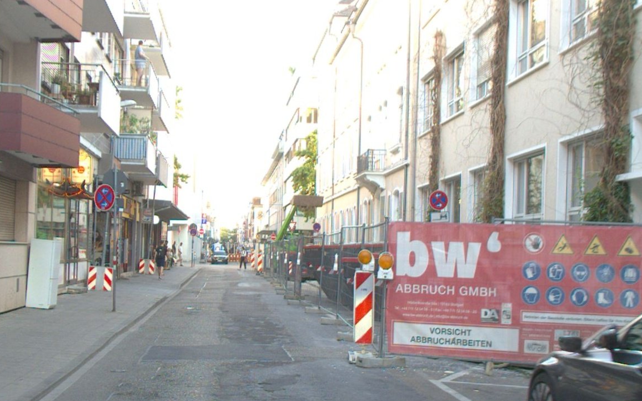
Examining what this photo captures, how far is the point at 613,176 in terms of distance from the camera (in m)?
16.5

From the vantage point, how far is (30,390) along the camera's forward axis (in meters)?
9.56

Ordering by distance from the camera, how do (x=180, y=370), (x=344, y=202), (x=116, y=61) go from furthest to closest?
(x=344, y=202)
(x=116, y=61)
(x=180, y=370)

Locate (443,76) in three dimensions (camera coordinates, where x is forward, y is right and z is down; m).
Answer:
(31.08, 4.12, -3.98)

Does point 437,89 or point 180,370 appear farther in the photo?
point 437,89

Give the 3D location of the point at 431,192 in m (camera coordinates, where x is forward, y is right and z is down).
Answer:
(30.89, 3.72, -0.24)

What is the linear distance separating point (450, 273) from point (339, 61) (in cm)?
4558

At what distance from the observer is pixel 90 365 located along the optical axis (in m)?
12.2

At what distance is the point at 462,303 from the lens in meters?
12.4

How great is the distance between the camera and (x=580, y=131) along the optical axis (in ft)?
62.6

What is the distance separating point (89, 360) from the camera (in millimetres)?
12534

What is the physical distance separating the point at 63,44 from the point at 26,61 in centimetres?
93

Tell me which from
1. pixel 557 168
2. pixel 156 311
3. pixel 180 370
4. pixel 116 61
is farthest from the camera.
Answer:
pixel 116 61

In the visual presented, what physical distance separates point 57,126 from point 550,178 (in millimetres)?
10875

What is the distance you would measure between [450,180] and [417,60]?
23.8 feet

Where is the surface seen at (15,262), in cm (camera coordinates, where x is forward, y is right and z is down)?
(1940, -678, 130)

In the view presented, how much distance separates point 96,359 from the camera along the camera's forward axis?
13.0 meters

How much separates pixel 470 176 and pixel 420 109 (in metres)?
7.82

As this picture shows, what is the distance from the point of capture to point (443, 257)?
494 inches

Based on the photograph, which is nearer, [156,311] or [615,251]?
[615,251]

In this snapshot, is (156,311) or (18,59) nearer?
(18,59)

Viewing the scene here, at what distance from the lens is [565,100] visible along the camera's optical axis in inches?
785

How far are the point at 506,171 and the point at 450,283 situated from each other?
1183 cm
